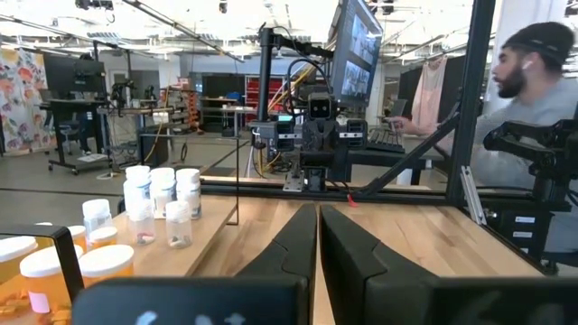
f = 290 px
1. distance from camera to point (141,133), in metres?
3.279 m
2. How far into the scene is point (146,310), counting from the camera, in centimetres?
3.6 cm
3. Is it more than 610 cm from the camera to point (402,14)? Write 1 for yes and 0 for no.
0
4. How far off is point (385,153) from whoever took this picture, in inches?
37.0 in
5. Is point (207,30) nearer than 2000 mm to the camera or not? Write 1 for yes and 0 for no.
0
